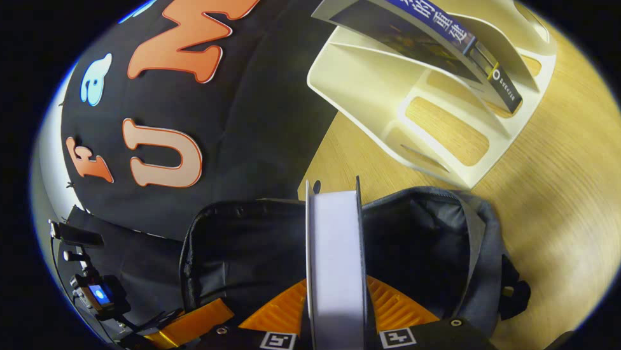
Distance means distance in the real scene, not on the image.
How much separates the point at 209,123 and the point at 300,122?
0.275 m

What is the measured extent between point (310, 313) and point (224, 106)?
57.0cm

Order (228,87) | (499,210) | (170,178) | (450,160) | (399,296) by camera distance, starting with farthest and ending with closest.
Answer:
(170,178)
(228,87)
(450,160)
(499,210)
(399,296)

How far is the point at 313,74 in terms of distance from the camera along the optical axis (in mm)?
287

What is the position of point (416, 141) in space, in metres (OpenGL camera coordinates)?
(0.162, 0.063, -0.284)

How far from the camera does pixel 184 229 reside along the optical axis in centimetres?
78.9

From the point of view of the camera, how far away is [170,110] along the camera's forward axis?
0.455m

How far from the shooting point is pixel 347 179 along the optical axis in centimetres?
47.4

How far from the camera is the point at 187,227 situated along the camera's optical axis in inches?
30.89

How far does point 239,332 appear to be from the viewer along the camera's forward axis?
0.058 meters

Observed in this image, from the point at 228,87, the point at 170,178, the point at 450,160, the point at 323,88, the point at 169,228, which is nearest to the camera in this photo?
the point at 450,160

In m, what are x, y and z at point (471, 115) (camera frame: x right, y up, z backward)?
(0.213, 0.100, -0.203)

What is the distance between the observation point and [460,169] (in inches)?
8.31

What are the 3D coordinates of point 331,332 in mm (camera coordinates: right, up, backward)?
(10, -102, -84)

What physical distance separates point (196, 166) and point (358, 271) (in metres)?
0.667

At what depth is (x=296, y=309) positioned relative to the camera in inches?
3.55

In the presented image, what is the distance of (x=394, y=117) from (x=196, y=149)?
56.4 centimetres

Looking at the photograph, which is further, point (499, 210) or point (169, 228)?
point (169, 228)

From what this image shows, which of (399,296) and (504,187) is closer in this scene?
(399,296)

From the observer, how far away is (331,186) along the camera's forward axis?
0.540 metres

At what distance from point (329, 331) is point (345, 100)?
0.315 metres

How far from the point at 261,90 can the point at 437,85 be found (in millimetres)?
426

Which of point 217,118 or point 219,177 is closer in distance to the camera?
point 217,118
